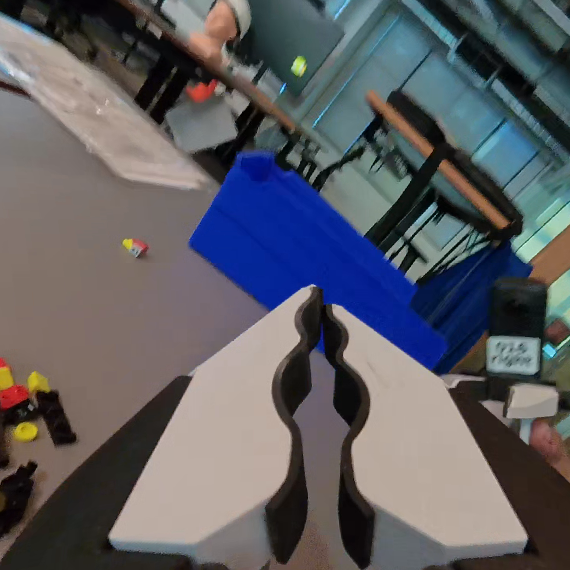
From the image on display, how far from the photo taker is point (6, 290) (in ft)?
0.83

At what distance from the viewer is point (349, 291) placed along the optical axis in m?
0.44

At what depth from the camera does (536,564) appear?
54 mm

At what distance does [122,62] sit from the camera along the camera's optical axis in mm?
4651

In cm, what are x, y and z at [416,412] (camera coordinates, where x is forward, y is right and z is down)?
(8.3, 2.7, 2.6)

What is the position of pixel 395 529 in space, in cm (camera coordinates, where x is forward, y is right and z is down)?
(6.2, 1.7, 3.8)

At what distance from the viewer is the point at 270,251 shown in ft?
1.47

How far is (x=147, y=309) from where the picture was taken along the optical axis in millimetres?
326

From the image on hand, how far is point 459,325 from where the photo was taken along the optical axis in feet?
6.52

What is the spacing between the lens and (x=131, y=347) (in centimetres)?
28.1

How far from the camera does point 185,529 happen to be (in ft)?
0.21
